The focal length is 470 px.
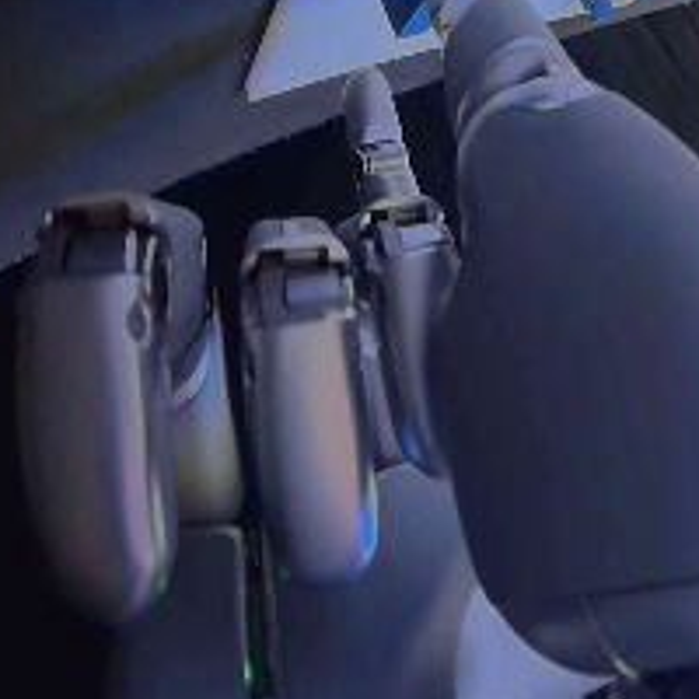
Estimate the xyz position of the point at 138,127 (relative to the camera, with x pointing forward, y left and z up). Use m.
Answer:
(0.168, 0.084, 0.061)

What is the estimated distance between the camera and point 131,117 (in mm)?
160

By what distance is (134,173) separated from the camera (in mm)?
201

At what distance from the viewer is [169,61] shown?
5.54 inches

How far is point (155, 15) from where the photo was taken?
117 mm

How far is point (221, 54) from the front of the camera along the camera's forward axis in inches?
5.97

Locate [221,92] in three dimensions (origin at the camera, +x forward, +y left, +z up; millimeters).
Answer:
(176, 54, 77)

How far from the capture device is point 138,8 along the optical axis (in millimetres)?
111

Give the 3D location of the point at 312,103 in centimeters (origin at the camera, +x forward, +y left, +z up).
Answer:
(22.9, 2.2, 9.8)

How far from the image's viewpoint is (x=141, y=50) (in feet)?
0.422

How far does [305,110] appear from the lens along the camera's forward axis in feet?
0.766

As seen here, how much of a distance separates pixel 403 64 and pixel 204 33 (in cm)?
13.0

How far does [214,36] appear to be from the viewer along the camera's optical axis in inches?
5.51
